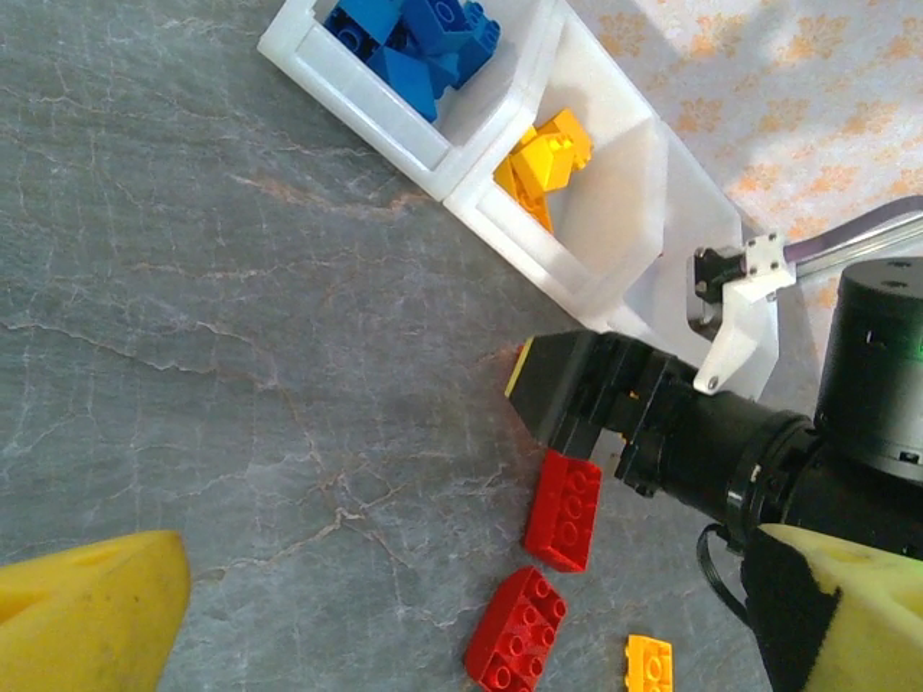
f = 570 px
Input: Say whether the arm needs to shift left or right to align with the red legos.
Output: Right
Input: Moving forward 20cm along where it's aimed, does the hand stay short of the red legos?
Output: No
